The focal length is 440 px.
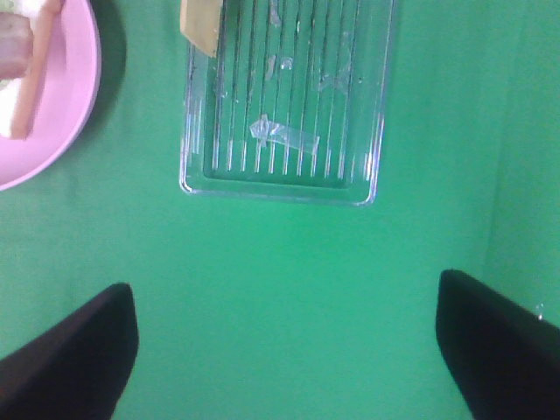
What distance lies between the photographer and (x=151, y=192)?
0.34 metres

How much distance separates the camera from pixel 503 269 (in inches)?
14.14

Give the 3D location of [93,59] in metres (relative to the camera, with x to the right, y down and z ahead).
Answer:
(-0.129, -0.094, 0.306)

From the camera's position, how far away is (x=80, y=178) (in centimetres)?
34.3

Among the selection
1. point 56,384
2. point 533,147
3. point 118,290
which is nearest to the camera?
point 56,384

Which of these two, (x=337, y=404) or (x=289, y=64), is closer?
(x=289, y=64)

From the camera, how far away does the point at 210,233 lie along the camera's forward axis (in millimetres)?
351

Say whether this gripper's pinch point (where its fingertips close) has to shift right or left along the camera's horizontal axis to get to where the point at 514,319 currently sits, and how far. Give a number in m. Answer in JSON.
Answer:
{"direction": "right", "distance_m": 0.048}

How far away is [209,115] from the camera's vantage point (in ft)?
1.11

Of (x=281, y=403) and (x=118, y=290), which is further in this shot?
(x=281, y=403)

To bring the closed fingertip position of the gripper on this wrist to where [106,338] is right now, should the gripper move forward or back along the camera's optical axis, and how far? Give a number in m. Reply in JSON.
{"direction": "back", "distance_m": 0.020}

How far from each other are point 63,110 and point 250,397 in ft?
0.89

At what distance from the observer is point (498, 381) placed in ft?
0.30

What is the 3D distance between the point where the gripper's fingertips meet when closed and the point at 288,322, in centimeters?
25.2

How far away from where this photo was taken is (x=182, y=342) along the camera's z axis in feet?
1.19

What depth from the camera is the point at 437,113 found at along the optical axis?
34.3 centimetres

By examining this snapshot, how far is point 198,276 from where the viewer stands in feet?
1.16

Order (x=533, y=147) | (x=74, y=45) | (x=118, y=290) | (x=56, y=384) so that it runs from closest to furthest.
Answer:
(x=56, y=384) < (x=118, y=290) < (x=74, y=45) < (x=533, y=147)

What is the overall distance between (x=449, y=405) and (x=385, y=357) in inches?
2.74

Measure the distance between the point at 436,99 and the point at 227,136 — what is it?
0.539 feet

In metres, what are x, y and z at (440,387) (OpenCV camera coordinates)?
(0.134, 0.162, 0.370)

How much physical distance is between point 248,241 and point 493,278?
202 millimetres

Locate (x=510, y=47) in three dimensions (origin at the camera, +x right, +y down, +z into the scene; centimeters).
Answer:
(17.6, -11.2, 33.8)

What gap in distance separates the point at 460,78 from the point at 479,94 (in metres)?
0.02

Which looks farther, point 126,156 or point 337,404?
point 337,404

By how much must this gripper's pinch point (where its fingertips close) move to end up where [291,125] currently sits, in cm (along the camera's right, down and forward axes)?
(0.9, -8.5, 21.9)

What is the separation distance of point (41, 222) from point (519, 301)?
389 millimetres
